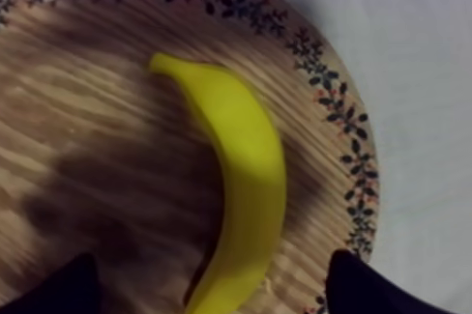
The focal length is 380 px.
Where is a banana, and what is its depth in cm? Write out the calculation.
Location: (246, 173)
Edge pixels: (210, 64), (244, 303)
Apparent size = sqrt((244 - 210)**2 + (303 - 64)**2) = 241 px
Actual size ~ 12.2 cm
Depth = focal length * actual size / apparent size = 380 * 12.2 / 241 = 19.2 cm
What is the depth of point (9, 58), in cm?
16.4
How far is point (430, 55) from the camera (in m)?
0.23
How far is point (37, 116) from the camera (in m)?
0.17
